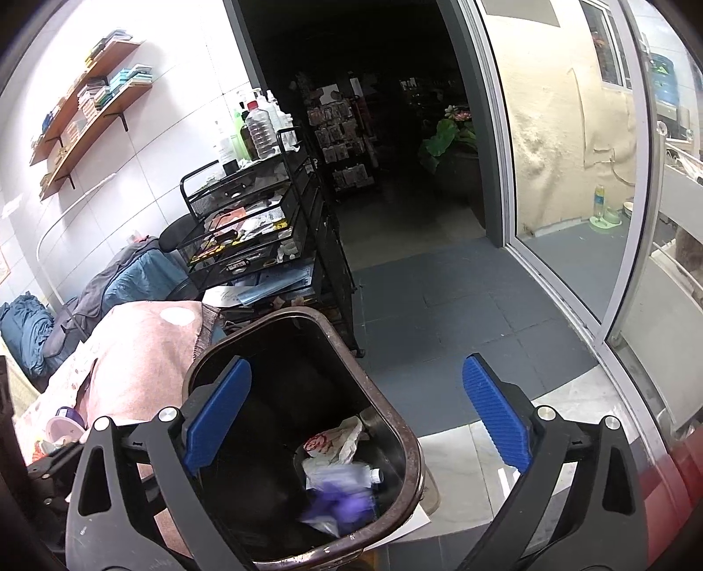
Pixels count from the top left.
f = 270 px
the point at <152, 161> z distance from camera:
39 in
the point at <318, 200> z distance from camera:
37 in
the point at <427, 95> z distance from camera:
98 in
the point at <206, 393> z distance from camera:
3 in
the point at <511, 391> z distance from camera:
3 in
